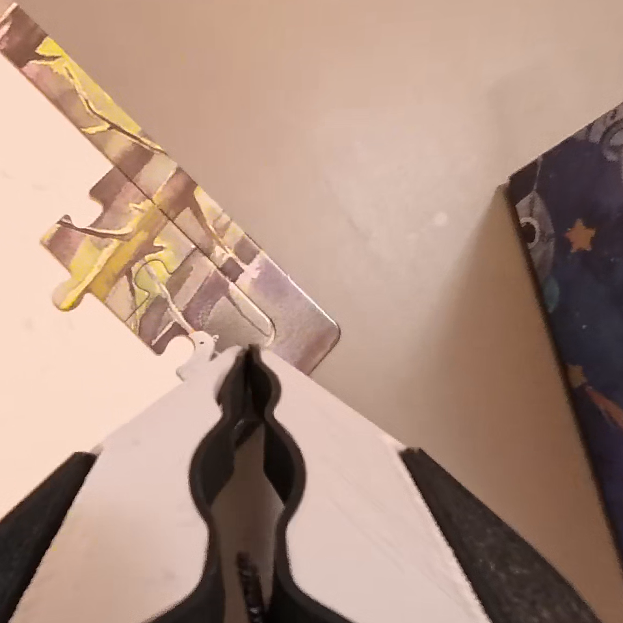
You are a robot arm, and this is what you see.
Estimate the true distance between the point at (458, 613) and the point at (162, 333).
11.4cm
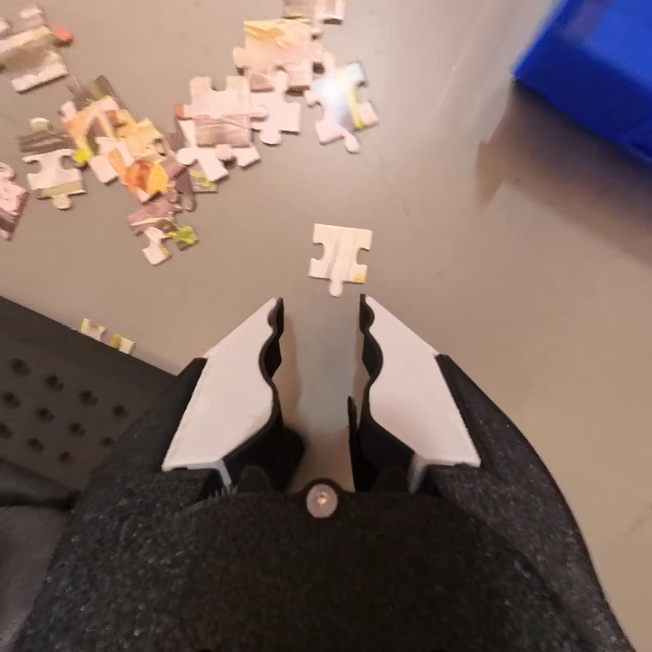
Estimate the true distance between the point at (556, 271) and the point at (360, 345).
12.6cm
